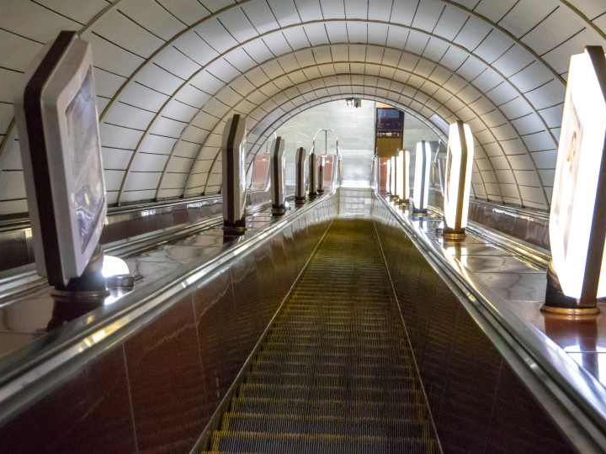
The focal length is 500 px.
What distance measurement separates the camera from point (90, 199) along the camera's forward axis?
266 cm

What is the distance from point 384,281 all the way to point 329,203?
1016 cm

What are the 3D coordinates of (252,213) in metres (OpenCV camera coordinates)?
(-0.95, -0.25, 9.47)

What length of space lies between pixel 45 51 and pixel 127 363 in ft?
4.70

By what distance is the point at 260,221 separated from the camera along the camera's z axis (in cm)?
758

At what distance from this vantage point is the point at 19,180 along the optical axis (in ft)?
38.6

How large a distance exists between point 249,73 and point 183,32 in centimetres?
627

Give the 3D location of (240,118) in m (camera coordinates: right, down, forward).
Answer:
(-0.78, -1.35, 6.30)

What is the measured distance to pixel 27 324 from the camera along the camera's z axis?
2386 mm

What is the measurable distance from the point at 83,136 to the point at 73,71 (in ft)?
1.16

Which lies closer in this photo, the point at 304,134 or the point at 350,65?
the point at 350,65

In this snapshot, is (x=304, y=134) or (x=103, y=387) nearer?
(x=103, y=387)

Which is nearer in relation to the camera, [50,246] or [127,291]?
[50,246]

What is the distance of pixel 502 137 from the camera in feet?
61.8

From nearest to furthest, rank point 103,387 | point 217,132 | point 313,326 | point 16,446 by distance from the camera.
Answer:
point 16,446
point 103,387
point 313,326
point 217,132

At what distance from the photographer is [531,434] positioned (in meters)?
1.57

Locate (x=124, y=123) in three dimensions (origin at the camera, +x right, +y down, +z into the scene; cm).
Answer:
(-512, -298, 1453)

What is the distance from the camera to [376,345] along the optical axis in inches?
207

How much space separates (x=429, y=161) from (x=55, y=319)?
9411mm

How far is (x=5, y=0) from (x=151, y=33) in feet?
13.5

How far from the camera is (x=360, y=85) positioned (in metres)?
24.9

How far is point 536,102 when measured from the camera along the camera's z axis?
1416 cm

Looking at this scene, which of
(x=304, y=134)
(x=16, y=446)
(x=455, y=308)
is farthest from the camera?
(x=304, y=134)
